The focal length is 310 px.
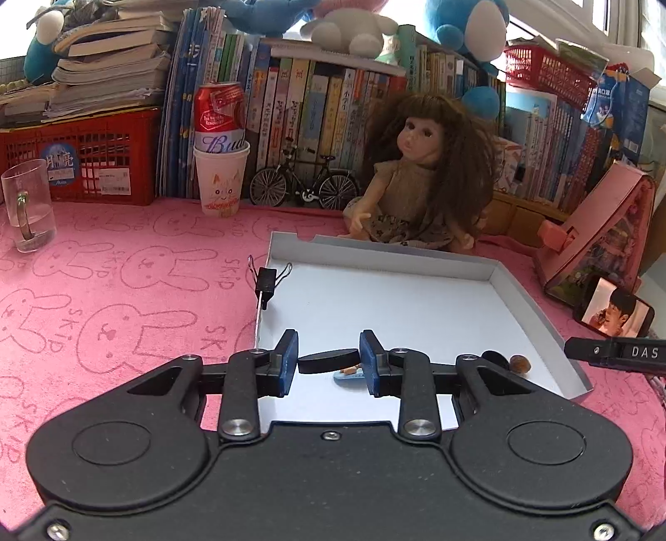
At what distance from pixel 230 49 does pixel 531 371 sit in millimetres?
555

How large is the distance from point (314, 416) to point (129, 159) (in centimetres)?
42.5

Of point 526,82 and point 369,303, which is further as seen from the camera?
point 526,82

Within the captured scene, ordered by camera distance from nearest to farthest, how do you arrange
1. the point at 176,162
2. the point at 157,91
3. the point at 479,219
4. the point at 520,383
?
the point at 520,383 → the point at 157,91 → the point at 176,162 → the point at 479,219

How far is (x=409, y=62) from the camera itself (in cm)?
41.4

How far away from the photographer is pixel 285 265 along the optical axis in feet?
1.10

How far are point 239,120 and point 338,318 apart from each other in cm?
26.6

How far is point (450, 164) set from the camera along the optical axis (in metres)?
0.36

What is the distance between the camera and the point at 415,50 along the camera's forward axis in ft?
1.34

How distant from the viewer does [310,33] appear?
1.358ft

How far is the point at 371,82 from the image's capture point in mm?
420

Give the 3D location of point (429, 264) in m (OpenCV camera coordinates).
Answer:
(0.121, 0.003, 0.370)

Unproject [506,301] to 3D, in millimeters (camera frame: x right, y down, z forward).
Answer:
(226, 51, 354)

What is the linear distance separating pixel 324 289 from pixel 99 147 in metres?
0.40

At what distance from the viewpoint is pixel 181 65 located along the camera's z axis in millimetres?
334

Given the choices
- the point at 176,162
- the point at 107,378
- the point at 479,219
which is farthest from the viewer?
the point at 479,219

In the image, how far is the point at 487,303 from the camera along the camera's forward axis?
348 mm

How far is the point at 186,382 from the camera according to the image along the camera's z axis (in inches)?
3.02

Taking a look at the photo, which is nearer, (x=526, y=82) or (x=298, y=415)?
(x=298, y=415)

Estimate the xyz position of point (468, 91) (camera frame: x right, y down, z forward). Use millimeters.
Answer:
(233, -290, 433)

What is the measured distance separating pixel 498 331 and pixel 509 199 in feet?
1.03

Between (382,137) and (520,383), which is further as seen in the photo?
(382,137)

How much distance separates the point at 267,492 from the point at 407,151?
40.1 centimetres
